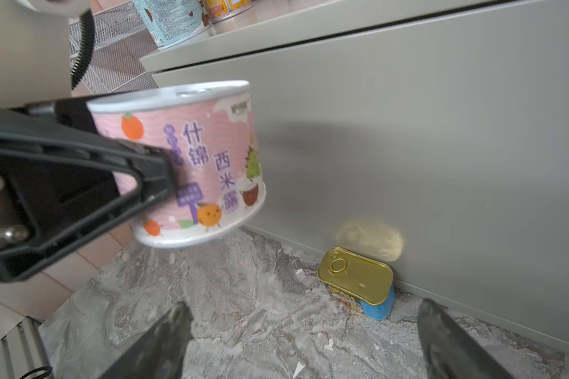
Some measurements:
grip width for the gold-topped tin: 51 millimetres
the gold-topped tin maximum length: 98 millimetres
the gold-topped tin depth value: 359 millimetres
